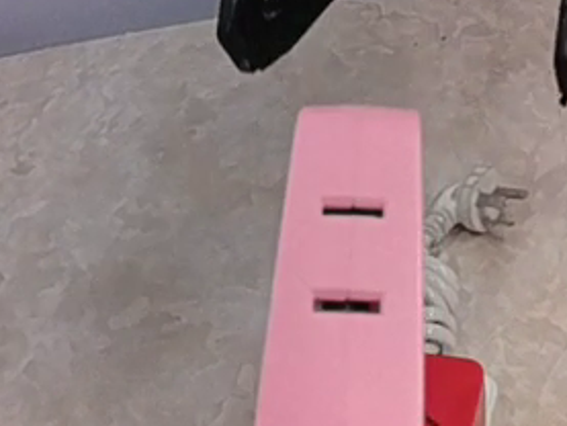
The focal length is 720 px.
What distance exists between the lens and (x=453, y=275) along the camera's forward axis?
337 millimetres

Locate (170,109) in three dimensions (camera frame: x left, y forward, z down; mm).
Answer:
(82, 517, -74)

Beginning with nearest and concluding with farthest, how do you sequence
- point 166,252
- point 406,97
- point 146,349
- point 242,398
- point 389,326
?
point 389,326, point 242,398, point 146,349, point 166,252, point 406,97

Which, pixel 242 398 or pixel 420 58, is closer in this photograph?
pixel 242 398

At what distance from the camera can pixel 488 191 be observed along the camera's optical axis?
1.157 feet

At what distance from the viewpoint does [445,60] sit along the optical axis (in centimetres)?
47.7

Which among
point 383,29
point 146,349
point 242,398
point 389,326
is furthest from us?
point 383,29

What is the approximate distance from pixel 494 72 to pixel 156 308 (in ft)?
0.852

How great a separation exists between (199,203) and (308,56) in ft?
0.515

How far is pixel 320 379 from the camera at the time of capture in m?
0.070

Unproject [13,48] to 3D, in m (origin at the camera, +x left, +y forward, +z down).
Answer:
(0.306, 0.763, -0.180)

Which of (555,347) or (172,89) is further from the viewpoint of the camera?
(172,89)

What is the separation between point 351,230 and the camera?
0.264 ft

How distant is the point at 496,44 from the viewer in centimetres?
47.7

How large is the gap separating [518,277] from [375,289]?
279 mm

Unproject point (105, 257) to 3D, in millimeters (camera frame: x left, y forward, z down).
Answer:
(105, 419, 27)

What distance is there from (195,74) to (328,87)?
0.114m

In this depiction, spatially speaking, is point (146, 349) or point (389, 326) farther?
point (146, 349)

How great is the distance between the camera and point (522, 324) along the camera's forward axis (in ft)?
1.034

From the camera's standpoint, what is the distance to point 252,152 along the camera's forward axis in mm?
457

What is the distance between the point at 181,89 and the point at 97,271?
177mm

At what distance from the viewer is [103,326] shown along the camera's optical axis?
0.380m

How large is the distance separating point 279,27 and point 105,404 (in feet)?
0.779
